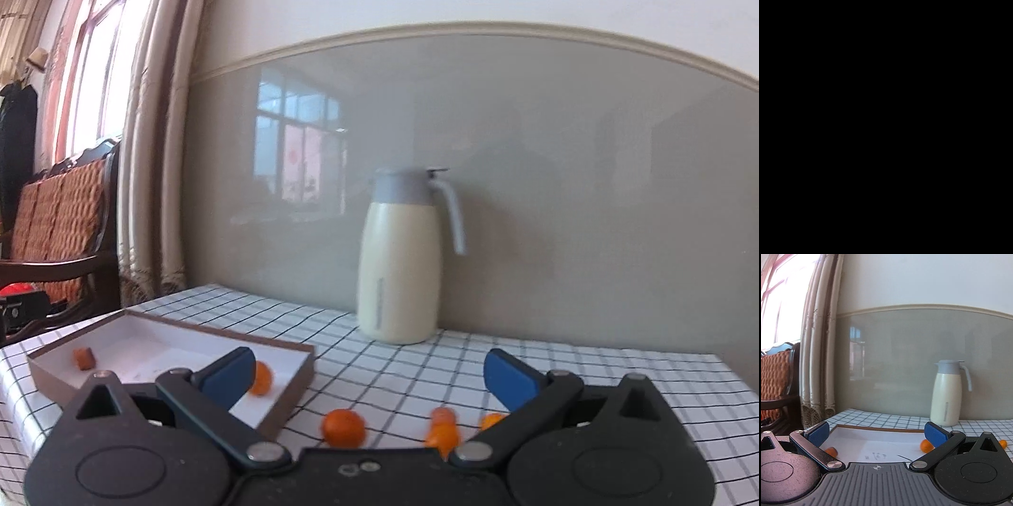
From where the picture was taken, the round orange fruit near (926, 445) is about 35.0cm away.
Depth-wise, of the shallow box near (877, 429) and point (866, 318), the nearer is the shallow box near (877, 429).
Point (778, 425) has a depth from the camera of 63.5cm.
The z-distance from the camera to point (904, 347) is 71.1cm.
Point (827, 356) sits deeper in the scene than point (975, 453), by 66.5cm.
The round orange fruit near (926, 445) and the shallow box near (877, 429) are 15.7cm apart.
